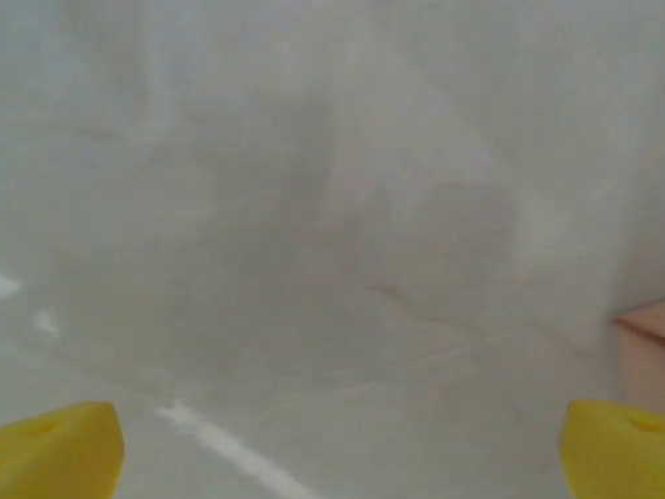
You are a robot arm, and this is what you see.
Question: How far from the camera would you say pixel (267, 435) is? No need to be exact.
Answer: ~0.12 metres

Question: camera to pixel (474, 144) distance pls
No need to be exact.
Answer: ~0.12 metres

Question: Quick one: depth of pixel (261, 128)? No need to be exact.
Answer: ~0.11 metres

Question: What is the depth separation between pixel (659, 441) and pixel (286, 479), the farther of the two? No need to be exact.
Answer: ~0.05 metres

